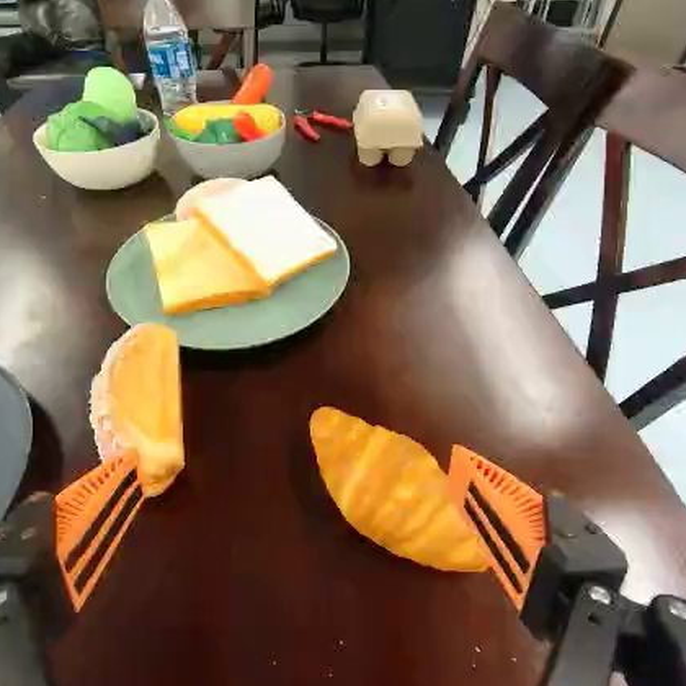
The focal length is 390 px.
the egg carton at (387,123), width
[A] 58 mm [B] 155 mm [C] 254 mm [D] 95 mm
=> [D]
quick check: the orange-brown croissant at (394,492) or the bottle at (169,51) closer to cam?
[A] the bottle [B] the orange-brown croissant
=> [B]
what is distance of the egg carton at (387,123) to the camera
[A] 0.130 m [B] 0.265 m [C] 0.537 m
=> [C]
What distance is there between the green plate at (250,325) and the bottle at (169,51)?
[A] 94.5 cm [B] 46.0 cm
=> [B]
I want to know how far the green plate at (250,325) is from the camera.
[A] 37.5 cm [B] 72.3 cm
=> [A]
